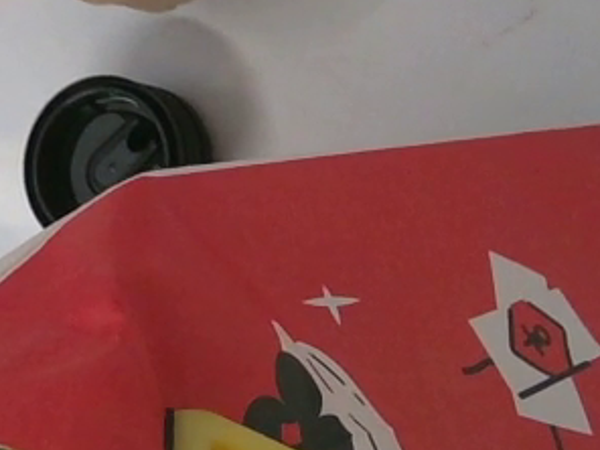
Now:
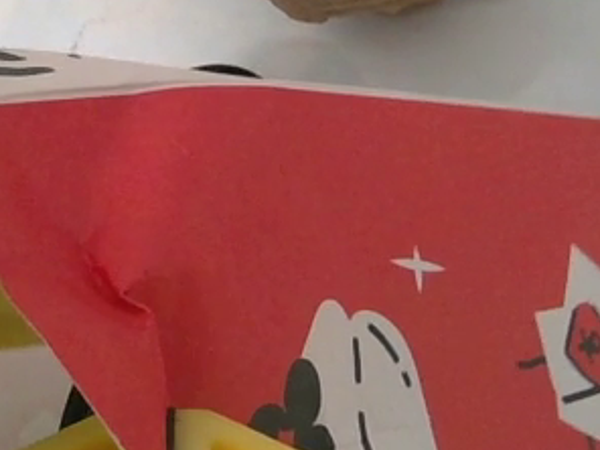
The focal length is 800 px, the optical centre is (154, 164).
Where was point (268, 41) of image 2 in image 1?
[132, 26]
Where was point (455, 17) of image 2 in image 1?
out of view
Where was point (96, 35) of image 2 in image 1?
out of view
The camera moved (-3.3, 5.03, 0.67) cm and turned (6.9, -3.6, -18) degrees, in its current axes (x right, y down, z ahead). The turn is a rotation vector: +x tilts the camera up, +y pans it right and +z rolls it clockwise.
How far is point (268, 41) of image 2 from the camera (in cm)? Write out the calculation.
Match in image 1: (132, 26)
Lens distortion: small
With the camera's turn undone = (132, 26) rotated by (-6.9, 3.6, 18) degrees = (210, 130)
Shift in y = 130 - 41 = 89 px
Pixels from centre = 130 - 164 = -34 px
Depth = (focal length × move down - pixels from centre × move ahead) / shift = (800 × 5.03 - (-34) × 0.67) / 89 = (4024 - (-22.78)) / 89 = 4046.78 / 89 = 45.5 cm
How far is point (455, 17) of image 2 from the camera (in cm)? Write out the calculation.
Match in image 1: out of view, so can't triangulate
Estimated depth ≈ 38.6 cm
